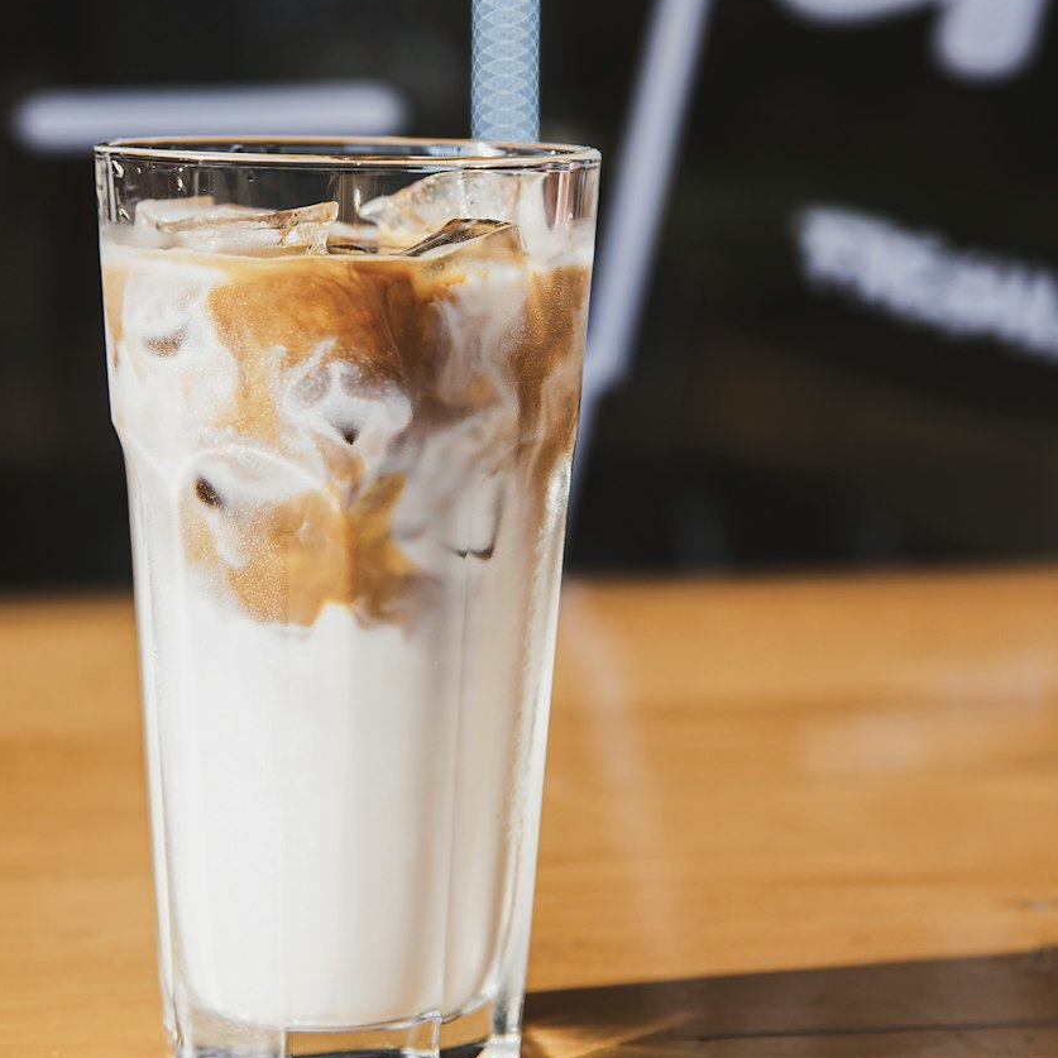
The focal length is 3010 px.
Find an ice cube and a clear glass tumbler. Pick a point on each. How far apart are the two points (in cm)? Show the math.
Ice cube: pixel (235, 225), depth ≈ 48.5 cm
Clear glass tumbler: pixel (346, 587), depth ≈ 48.2 cm
Gap in the image plane ≈ 6.1 cm
Depth gap = 48.5 - 48.2 = 0.3 cm
Straight-line distance = √(gap in the image plane² + depth gap²) = √(6.1² + 0.3²) = 6.1 cm
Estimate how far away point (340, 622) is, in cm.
48.3
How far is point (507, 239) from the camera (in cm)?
48.2
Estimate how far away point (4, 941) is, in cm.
55.3
